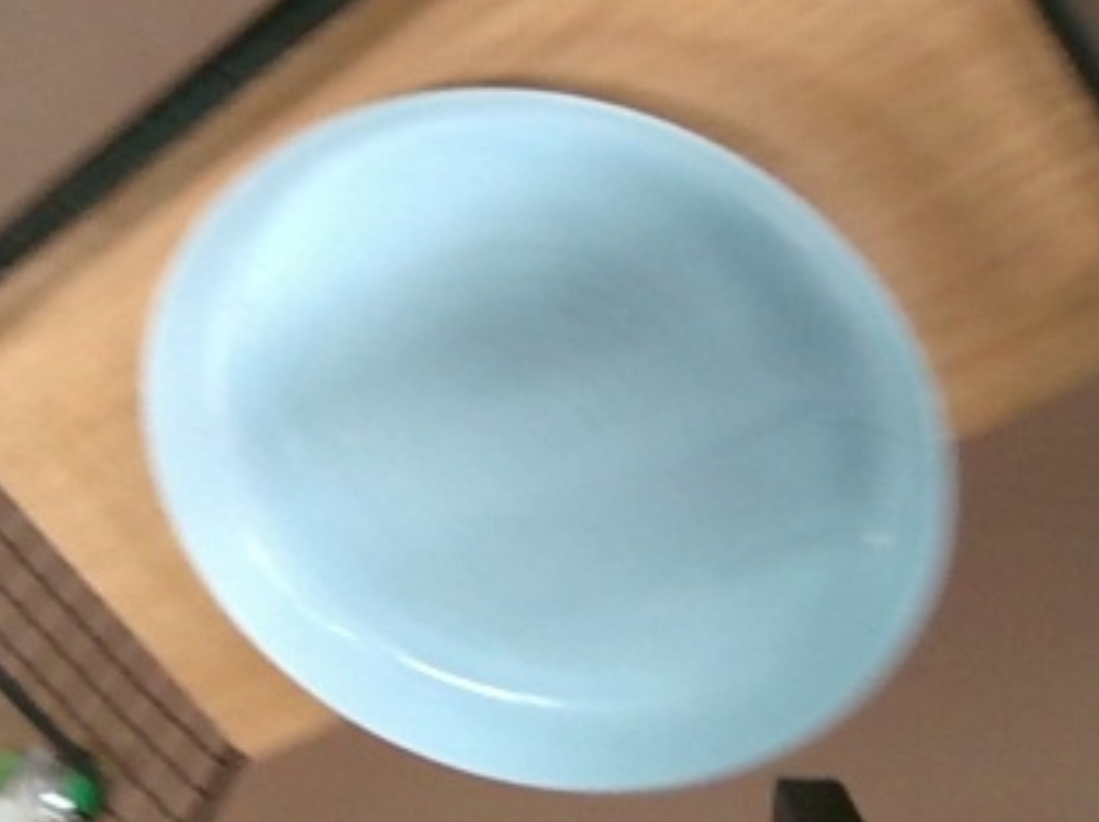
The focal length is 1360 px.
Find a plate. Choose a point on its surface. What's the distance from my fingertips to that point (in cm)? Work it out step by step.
Where the fingertips would meet: at (388, 813), depth ≈ 16.4 cm
Plate: at (547, 435), depth ≈ 32.0 cm
Ahead = object depth - fingertip depth = 32.0 - 16.4 = 15.6 cm
Right of the fingertips ≈ 2.7 cm
Down from the fingertips ≈ -3.3 cm
Distance = √(ahead² + right² + down²) = √(15.6² + 2.7² + (-3.3)²) = 16.2 cm
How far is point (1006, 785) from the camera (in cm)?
54.0
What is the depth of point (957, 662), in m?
0.519
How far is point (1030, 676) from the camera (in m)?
0.514
